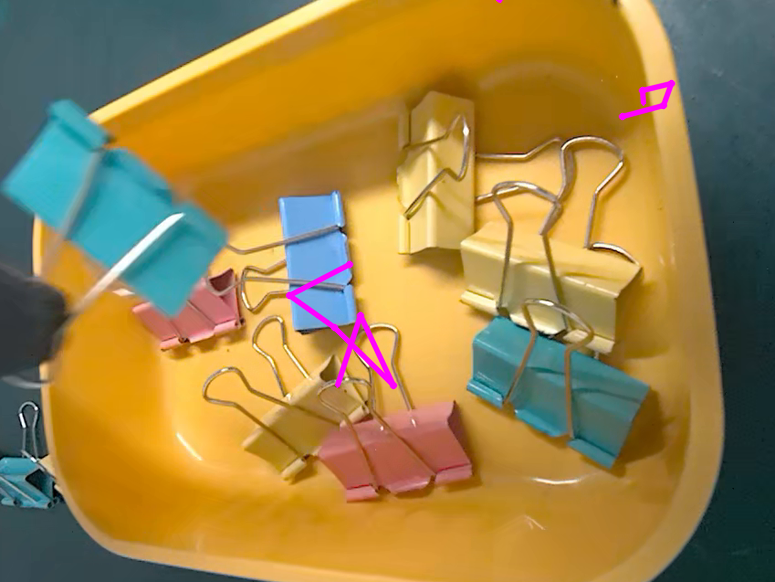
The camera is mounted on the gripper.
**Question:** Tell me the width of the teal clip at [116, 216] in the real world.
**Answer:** About 0.9in.

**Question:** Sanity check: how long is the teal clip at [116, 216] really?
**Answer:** About 1.8in.

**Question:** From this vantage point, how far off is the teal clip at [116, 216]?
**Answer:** About 5.4in.

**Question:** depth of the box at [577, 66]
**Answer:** About 7.7in.

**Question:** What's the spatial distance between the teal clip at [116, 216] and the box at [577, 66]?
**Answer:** About 6.0in.

